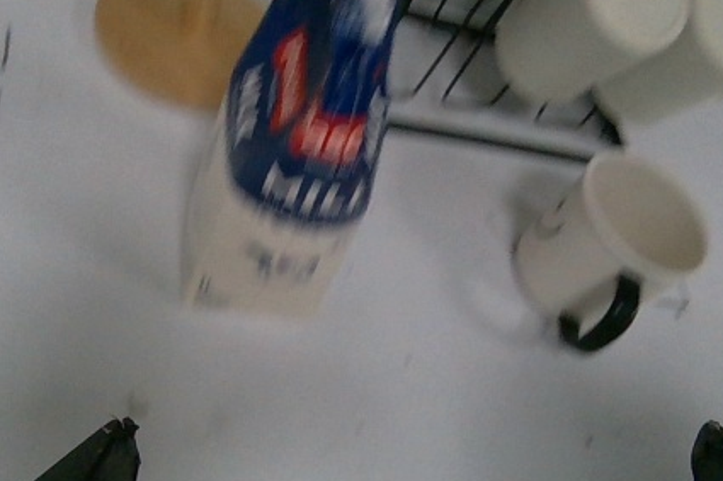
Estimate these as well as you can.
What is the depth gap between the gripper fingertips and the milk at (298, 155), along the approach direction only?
156 millimetres
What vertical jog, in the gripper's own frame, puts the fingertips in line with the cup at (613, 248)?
Down: 104 millimetres
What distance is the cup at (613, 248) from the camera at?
380 millimetres
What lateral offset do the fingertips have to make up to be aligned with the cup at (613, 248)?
Right: 145 millimetres
